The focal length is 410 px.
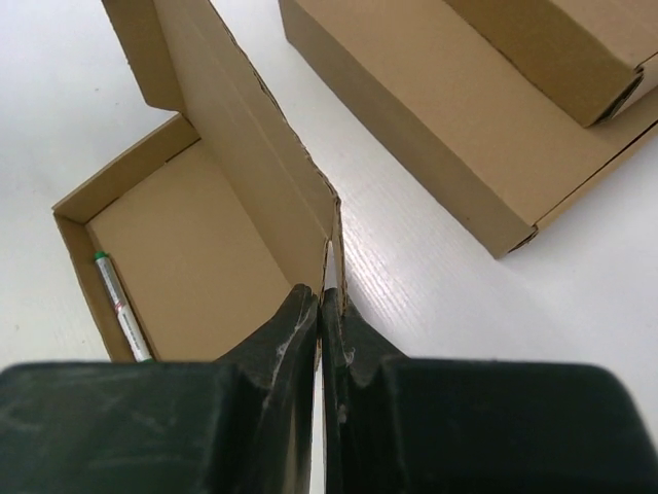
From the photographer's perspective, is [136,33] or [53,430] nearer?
[53,430]

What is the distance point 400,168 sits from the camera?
312 millimetres

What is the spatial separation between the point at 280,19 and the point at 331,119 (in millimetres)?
114

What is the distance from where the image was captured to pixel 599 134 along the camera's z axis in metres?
0.234

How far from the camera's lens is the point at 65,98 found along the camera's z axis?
0.375 meters

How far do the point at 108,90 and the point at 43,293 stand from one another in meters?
0.191

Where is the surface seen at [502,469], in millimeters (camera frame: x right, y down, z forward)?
(13, 16, 29)

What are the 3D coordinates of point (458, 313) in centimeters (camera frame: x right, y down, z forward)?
(9.2, 4.9, 28.2)

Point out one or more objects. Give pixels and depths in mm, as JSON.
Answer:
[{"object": "slim pen", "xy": [116, 301], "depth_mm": 308}]

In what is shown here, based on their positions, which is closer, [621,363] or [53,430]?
[53,430]

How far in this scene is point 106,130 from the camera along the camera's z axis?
0.360 meters

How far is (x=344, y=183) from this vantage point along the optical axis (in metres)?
0.316

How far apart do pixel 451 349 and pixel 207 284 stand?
0.609ft

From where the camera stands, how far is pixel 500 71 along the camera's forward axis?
0.826 feet

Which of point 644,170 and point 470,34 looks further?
point 644,170

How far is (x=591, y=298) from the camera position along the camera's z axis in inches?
10.69

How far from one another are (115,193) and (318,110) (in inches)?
7.21

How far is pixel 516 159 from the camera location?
0.239 m
